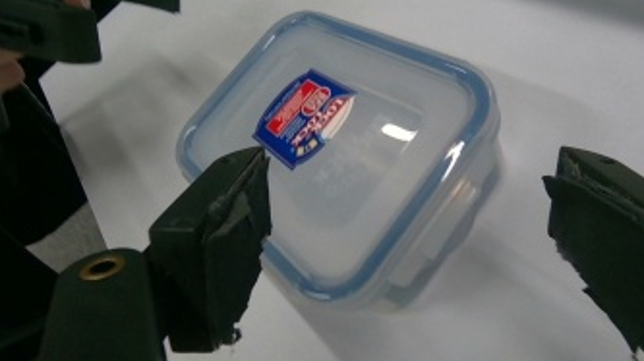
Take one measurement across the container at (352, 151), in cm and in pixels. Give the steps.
Actual span ≈ 12.7 cm
Edge pixels: (241, 59), (456, 246)
Span in the image = √((456 - 241)² + (246 - 59)²) = 285 px
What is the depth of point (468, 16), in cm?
21.9
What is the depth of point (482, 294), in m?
0.152
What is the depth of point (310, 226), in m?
0.134
